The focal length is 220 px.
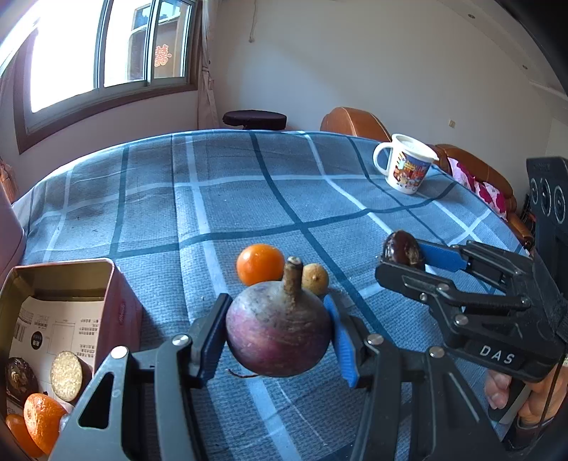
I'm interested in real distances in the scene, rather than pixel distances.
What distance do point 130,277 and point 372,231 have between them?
267mm

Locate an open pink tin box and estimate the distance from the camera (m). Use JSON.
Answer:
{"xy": [119, 301], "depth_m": 0.105}

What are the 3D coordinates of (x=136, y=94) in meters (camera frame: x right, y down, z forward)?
(-0.949, -0.990, 0.963)

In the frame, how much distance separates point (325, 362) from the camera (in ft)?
0.42

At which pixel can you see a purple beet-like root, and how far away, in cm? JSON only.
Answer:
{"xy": [279, 337], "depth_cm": 7.9}

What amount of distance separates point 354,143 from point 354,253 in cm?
28.9

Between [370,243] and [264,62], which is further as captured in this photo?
[264,62]

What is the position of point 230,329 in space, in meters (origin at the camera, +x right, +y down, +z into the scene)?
(-0.021, 0.038, 0.089)

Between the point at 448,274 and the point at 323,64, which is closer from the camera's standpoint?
the point at 448,274

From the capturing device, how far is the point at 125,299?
113mm

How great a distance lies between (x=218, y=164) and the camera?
0.29 m

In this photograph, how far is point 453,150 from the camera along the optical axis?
173.7cm

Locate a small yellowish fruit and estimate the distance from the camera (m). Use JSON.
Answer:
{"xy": [317, 278], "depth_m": 0.160}

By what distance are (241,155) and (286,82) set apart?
2196 mm

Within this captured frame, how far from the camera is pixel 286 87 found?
1.87 m

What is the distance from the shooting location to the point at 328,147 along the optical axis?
36.6 cm

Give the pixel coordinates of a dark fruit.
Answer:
(20, 379)

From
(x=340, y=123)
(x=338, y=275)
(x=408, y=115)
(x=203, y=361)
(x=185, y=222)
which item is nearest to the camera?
(x=203, y=361)

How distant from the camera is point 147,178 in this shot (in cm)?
24.4

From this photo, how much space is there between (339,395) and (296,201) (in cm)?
22.7

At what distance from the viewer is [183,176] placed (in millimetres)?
266
